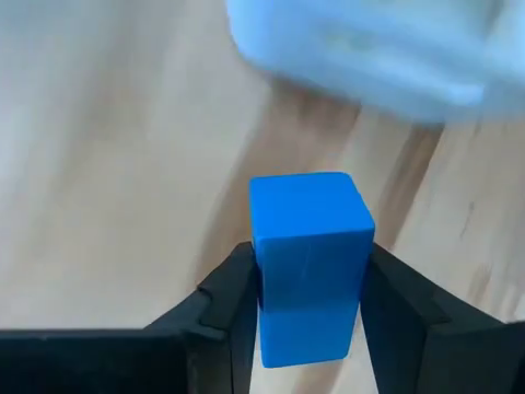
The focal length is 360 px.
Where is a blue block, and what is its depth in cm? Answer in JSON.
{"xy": [313, 228], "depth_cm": 8.7}
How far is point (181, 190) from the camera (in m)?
0.161
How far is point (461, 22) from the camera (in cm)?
17.4
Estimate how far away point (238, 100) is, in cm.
16.3
